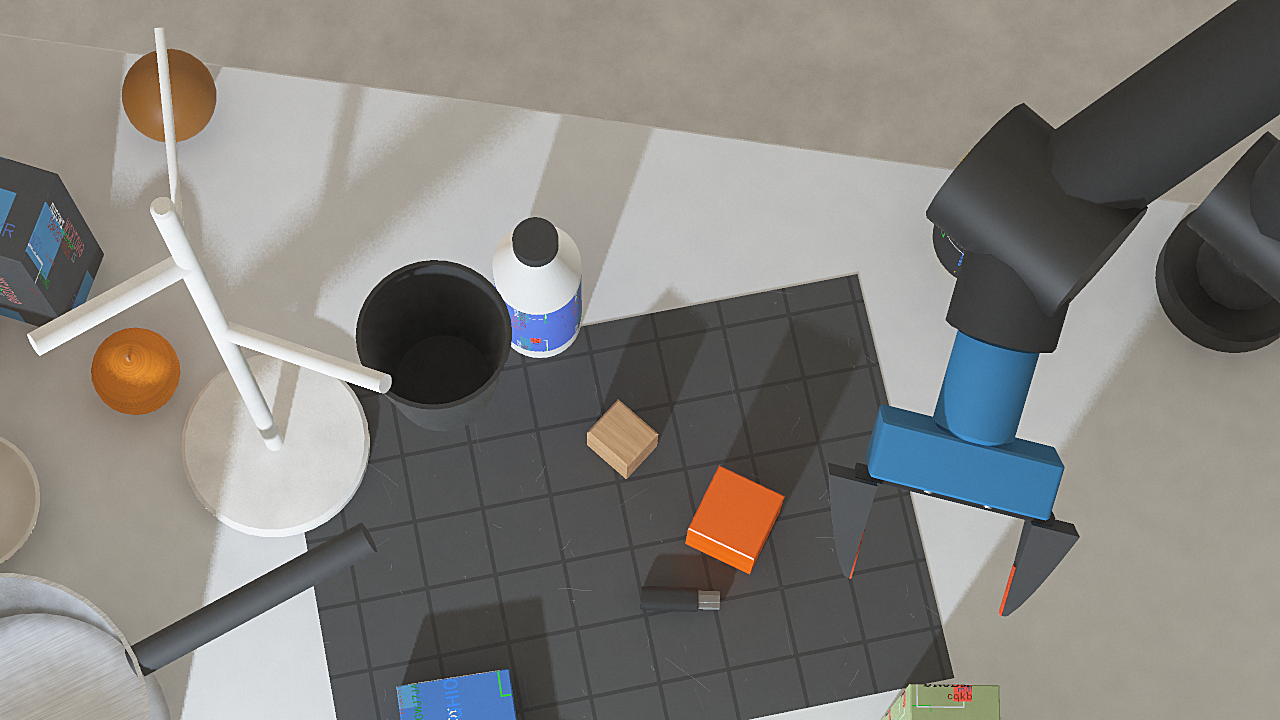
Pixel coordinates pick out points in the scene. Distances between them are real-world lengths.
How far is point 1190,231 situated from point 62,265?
0.786m

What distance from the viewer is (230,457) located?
1.757m

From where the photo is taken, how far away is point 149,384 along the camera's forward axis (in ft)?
5.692

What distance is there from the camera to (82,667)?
172.5cm

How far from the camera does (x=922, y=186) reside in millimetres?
1839

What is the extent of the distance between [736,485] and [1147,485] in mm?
296

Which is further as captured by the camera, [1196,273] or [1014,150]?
[1196,273]

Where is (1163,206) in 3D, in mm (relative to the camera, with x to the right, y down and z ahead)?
(379, -111, 1838)

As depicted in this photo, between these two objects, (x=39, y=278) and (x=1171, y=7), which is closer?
(x=39, y=278)

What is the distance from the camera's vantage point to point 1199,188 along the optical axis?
2.585 metres

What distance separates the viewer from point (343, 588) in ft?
5.733

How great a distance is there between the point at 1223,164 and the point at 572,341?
3.415 feet

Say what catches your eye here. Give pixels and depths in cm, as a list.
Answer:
- ball (185, 94): 178.2 cm
- block (622, 439): 174.2 cm

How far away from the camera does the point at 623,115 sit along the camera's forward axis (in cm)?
259.4

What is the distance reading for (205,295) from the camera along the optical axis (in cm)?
142.0

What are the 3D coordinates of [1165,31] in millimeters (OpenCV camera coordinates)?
(545, -341, 2632)

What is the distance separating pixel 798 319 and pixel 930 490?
43.0 centimetres

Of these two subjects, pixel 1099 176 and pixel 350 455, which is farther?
pixel 350 455
